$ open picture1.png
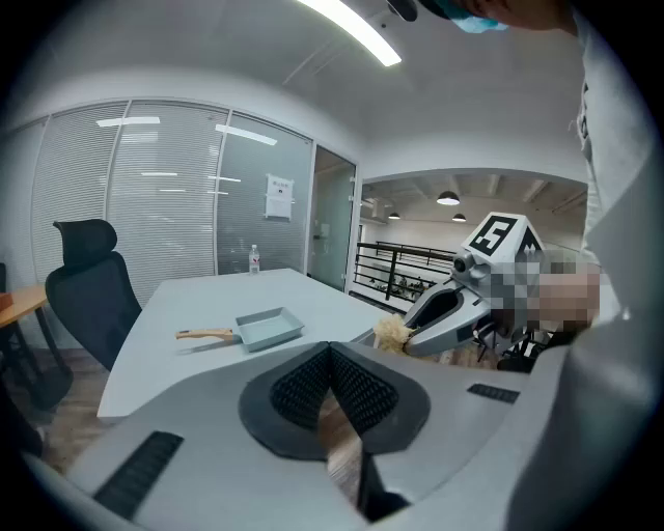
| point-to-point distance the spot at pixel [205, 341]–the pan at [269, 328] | 0.20 m. |
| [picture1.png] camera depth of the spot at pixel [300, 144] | 1.60 m. |
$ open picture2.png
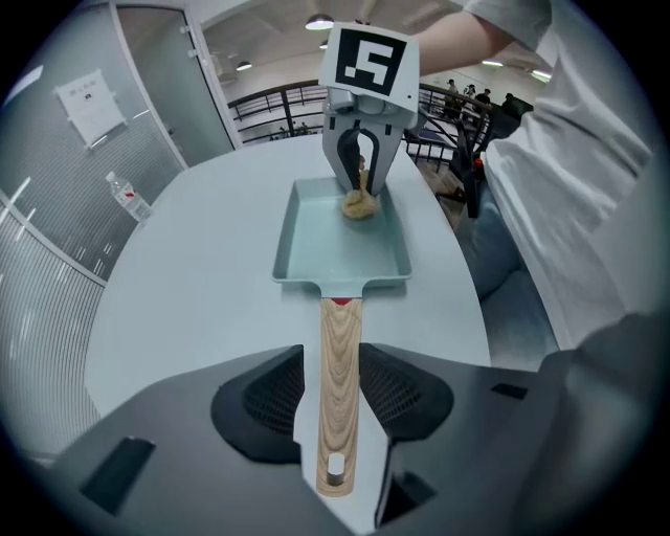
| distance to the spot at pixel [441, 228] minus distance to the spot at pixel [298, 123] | -1.36 m. |
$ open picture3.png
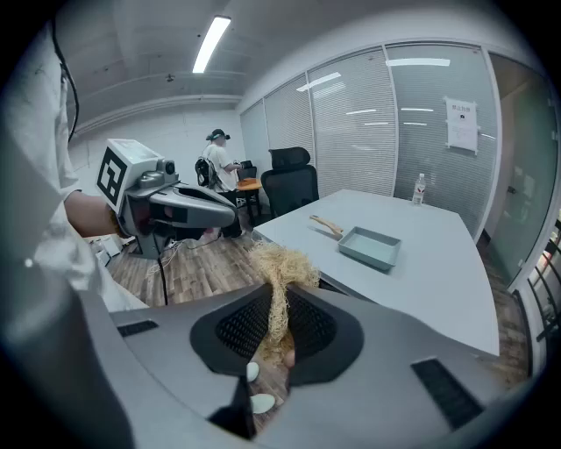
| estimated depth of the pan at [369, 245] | 0.41 m. |
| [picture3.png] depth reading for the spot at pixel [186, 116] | 1.96 m. |
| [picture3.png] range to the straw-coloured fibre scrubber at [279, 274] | 0.11 m. |
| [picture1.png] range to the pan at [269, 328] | 0.47 m. |
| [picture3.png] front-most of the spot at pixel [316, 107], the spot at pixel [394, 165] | The spot at pixel [394, 165]. |
